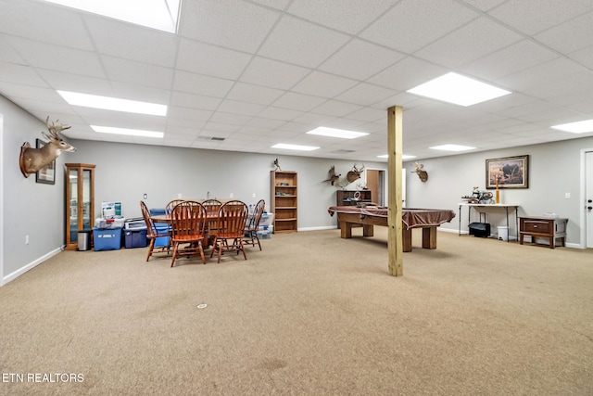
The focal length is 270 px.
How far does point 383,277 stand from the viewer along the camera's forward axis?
3684 millimetres

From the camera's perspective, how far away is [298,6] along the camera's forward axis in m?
1.83

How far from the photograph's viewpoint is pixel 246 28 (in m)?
2.08

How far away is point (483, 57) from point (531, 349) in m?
2.47

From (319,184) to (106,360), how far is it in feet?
25.9

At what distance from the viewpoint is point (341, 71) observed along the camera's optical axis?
2828mm

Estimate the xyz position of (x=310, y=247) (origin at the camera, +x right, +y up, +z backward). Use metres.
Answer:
(0.32, -1.09, -5.96)

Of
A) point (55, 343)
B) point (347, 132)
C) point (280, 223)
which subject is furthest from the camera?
point (280, 223)

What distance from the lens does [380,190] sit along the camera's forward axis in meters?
10.7

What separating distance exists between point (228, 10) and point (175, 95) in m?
1.95

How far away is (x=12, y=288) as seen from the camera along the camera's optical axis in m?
3.20

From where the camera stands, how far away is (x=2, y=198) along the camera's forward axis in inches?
134

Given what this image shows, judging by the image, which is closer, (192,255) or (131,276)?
(131,276)

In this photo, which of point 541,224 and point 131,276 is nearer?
point 131,276

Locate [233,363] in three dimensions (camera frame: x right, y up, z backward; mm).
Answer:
(-421, -1109, -1802)

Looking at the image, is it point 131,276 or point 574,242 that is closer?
point 131,276

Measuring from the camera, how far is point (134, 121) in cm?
463

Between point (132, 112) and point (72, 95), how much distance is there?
756 millimetres

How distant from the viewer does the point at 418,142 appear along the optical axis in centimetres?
646

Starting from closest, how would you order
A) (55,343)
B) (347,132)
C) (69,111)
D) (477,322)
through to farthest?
1. (55,343)
2. (477,322)
3. (69,111)
4. (347,132)

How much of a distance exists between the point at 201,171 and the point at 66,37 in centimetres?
538

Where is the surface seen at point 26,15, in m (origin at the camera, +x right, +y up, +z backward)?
(-1.91, 1.29, -1.90)

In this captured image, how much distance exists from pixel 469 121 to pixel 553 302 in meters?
3.04
